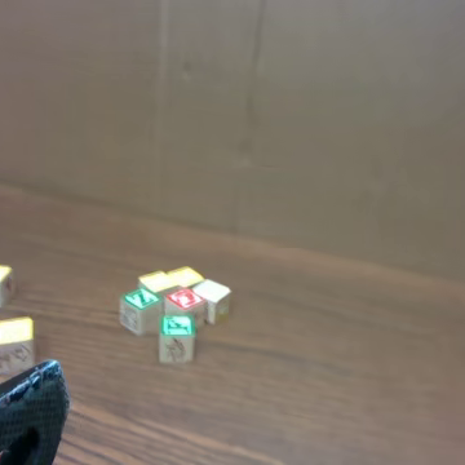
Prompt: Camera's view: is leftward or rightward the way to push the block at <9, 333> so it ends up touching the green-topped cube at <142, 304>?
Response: rightward

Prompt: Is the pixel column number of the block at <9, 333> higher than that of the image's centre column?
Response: no

